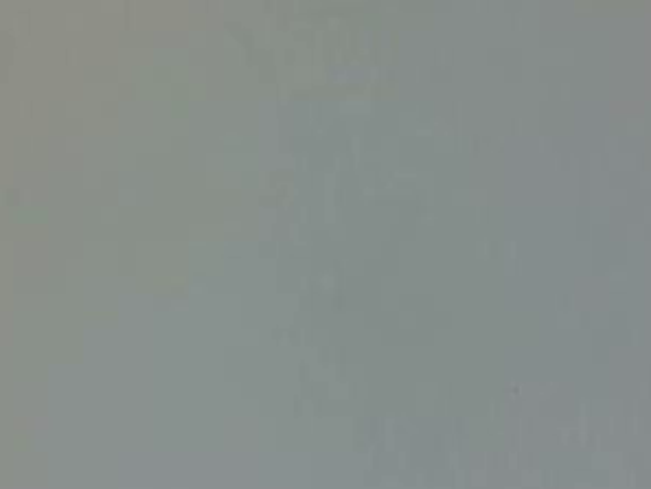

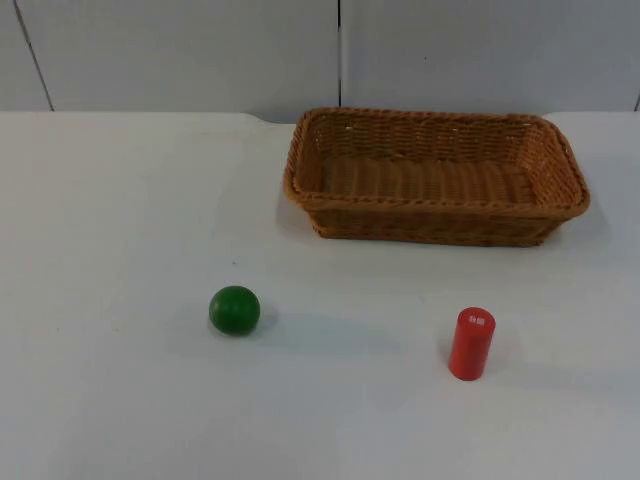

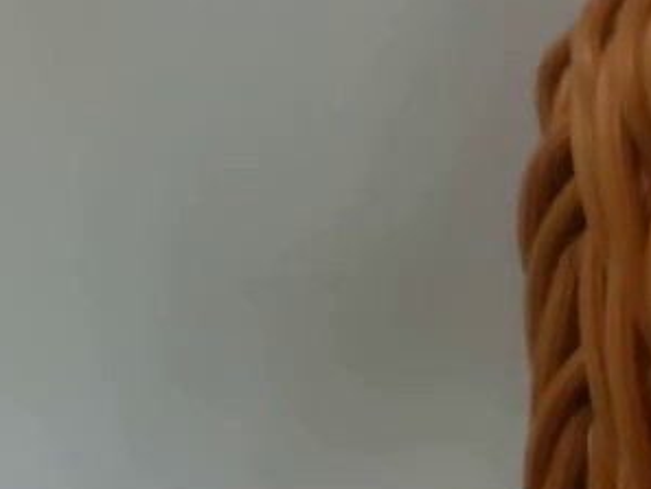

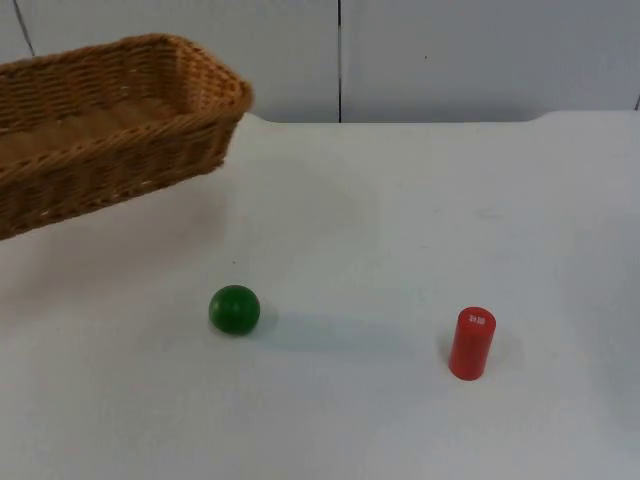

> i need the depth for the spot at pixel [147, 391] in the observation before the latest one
approximately 26.9 cm
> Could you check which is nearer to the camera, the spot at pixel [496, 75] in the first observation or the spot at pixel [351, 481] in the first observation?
the spot at pixel [351, 481] in the first observation
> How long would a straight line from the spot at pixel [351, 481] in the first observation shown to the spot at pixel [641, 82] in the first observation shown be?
approximately 24.7 cm
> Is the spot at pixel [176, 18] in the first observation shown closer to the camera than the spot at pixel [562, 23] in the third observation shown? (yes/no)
no
